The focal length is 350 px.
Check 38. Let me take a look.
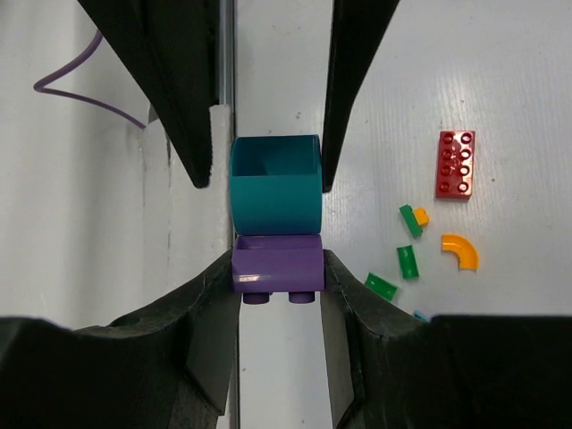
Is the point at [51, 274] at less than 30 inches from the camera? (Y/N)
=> Y
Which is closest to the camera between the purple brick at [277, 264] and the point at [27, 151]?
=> the purple brick at [277, 264]
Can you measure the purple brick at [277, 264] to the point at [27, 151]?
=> roughly 26.7 inches
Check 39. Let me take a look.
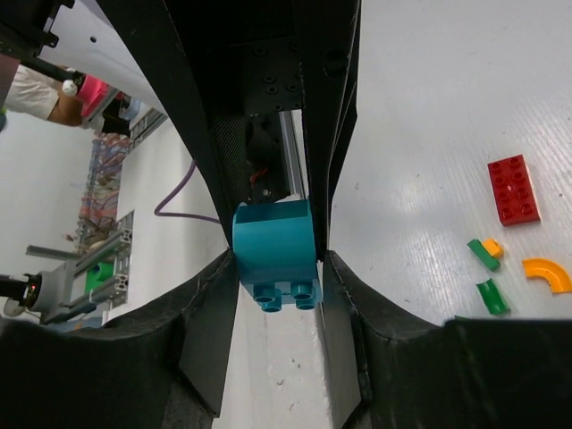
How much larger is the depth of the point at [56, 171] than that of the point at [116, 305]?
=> roughly 51.4 inches
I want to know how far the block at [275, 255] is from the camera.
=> roughly 5.4 inches
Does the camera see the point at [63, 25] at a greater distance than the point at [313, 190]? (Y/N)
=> Y
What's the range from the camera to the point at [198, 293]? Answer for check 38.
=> roughly 3.7 inches
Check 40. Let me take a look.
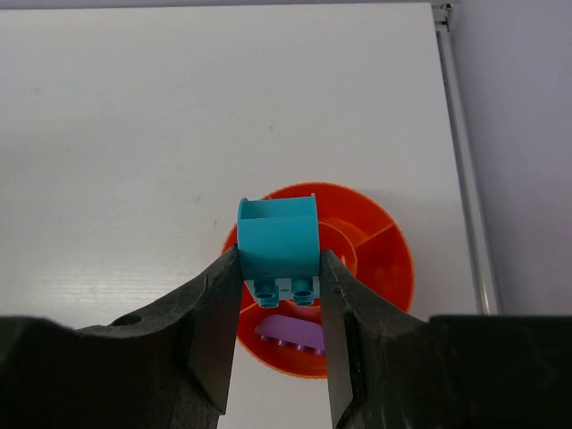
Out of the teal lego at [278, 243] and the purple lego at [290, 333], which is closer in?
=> the teal lego
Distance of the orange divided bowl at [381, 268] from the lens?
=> roughly 11.3 inches
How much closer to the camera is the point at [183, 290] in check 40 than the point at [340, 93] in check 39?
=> 0.9 inches
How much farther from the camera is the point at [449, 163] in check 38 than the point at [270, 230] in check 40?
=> 7.9 inches
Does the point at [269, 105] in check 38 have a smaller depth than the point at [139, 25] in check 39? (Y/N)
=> N
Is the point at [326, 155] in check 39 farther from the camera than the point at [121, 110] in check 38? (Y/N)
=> N
